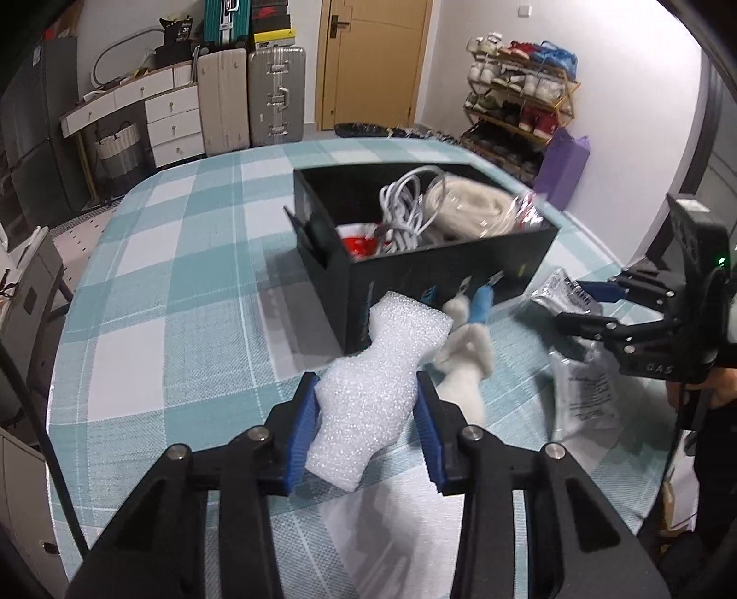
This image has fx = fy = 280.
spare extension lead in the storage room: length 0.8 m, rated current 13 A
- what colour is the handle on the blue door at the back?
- Door is light brown, handle is dark
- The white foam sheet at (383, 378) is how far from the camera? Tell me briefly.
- It's about 10.6cm away.
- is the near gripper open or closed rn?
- It's open, with its jaws apart on either side of the white foam piece.
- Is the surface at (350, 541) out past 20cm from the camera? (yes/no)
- no
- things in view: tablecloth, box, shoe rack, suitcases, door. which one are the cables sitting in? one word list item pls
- Box
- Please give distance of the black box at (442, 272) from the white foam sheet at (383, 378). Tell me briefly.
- Estimated: 7.3cm.
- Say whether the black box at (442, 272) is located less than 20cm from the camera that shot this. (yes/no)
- yes
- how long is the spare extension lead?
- 0.8 m
